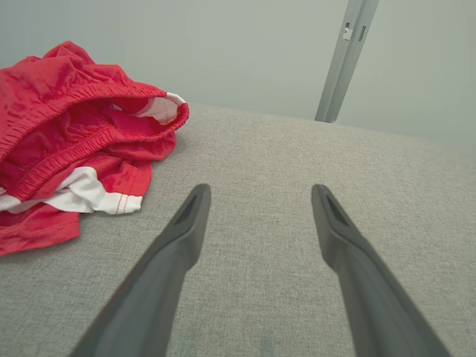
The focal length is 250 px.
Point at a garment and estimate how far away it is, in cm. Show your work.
Pixel: (41, 145)
Endpoints: (11, 66), (79, 220)
Size in the image = √((79 − 11)² + (220 − 66)²) = 168 px
Physical size ≈ 12.8 cm
Depth = focal length × physical size ÷ size in the image = 250 × 12.8 ÷ 168 = 19.0 cm
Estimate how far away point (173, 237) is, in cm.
8.1
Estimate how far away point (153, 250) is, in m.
0.076
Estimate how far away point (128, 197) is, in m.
0.208
